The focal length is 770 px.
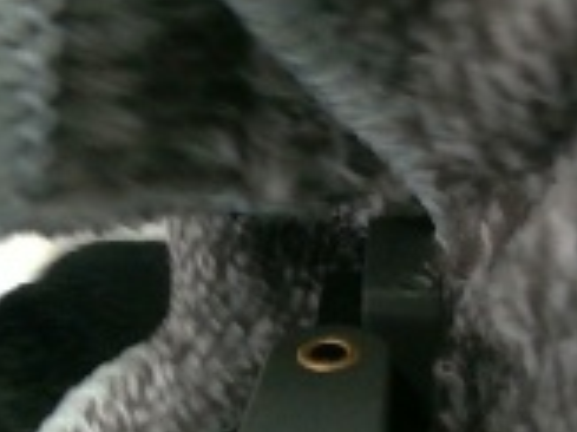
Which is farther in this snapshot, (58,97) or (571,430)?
(58,97)

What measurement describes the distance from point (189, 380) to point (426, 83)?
7.7 cm

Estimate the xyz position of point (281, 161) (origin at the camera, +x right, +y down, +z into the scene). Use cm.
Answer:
(0.0, -0.7, 9.5)

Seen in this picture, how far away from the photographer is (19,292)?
0.226 meters

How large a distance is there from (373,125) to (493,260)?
20 millimetres

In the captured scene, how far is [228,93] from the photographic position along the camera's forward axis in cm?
9.0

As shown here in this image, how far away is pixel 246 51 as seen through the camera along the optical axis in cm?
8.6

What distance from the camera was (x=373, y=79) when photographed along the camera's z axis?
0.256 ft

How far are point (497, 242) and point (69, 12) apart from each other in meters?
0.049

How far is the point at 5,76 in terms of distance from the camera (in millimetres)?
87

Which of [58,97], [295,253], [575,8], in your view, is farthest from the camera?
[295,253]

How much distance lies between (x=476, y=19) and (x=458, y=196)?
0.064 feet

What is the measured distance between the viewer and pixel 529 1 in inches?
2.52

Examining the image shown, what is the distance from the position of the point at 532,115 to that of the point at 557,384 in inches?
0.95

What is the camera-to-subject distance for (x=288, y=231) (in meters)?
0.131

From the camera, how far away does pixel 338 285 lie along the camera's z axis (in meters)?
0.099

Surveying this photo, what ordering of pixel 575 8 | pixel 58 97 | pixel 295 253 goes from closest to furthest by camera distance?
pixel 575 8, pixel 58 97, pixel 295 253

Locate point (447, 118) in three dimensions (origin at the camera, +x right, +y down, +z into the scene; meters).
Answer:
(0.016, -0.010, 0.075)

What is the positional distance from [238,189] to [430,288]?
2.8cm

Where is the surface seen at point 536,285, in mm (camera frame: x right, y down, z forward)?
(22, 6, 66)

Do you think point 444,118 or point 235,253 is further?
point 235,253

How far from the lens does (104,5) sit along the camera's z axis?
8.2cm

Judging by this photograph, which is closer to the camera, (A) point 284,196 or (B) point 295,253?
(A) point 284,196
